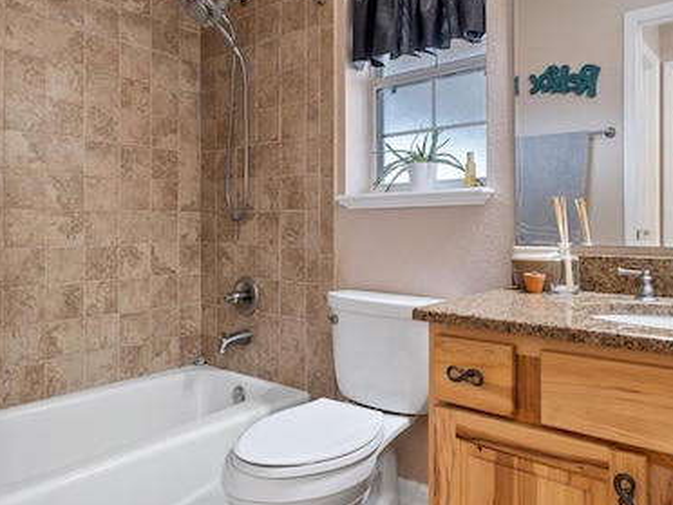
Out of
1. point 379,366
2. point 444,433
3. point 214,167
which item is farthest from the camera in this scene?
point 214,167

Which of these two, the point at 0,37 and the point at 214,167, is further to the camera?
the point at 214,167

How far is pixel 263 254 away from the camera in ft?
7.58

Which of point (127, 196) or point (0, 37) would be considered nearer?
point (0, 37)

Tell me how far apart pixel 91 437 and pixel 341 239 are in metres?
1.22

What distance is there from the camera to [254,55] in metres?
2.31

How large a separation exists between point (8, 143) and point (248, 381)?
1.28m

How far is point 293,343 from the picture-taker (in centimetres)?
220

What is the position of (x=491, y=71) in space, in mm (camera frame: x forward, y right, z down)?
(1683, 485, -569)

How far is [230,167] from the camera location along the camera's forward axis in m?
2.40

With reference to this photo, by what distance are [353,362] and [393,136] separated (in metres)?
0.91

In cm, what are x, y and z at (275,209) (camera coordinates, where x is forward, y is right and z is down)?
(225, -25, -18)

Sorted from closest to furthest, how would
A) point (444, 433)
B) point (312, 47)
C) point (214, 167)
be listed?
point (444, 433)
point (312, 47)
point (214, 167)

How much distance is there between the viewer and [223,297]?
8.17ft

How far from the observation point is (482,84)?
1936mm

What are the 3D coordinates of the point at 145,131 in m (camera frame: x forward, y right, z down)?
(2.37, -0.84, -0.53)

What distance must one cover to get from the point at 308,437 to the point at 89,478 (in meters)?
0.60

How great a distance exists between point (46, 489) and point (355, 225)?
1241mm

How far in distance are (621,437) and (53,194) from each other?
203 cm

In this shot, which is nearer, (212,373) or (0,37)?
(0,37)

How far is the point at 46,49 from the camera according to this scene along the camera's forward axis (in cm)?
205

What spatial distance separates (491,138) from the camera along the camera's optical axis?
66.5 inches

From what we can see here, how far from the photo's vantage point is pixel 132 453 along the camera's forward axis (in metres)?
1.61
